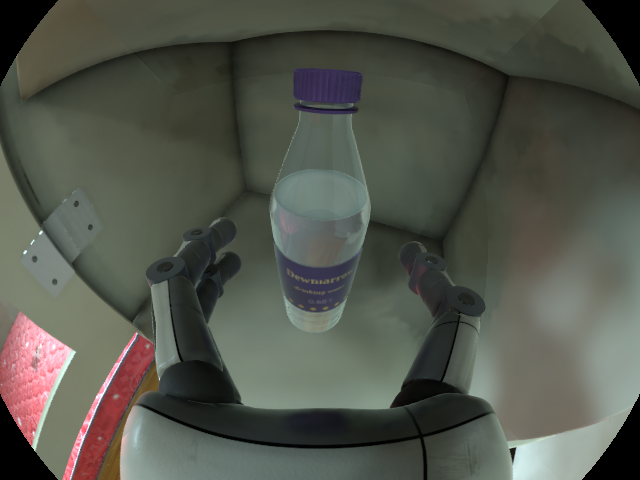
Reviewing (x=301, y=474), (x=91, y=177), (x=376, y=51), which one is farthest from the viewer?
(x=376, y=51)

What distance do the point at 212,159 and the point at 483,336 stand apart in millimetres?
397

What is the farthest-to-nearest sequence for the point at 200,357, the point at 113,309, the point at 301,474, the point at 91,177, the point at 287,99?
the point at 287,99, the point at 113,309, the point at 91,177, the point at 200,357, the point at 301,474

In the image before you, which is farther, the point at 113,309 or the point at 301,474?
the point at 113,309

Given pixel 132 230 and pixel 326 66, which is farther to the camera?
pixel 326 66

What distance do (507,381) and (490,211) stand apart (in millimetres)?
172

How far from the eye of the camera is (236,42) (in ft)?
0.66

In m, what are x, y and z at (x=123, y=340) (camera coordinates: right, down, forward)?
(-0.236, 0.121, 0.159)

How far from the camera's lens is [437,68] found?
0.534 ft

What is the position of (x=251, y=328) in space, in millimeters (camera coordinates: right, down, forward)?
(-75, 97, 213)

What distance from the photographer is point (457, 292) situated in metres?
0.08

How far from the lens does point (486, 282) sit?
161 millimetres

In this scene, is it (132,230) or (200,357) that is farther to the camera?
(132,230)

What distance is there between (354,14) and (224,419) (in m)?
0.23

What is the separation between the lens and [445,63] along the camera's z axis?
0.15 meters

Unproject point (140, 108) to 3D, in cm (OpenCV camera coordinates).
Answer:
(-18.9, -13.9, 13.8)

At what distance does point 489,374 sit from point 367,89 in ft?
1.04

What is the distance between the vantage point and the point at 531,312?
88 millimetres

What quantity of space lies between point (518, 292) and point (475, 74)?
235mm

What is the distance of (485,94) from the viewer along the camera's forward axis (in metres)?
0.16

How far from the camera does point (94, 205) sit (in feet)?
0.41

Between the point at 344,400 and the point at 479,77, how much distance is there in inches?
14.86

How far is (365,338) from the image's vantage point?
21.1 centimetres
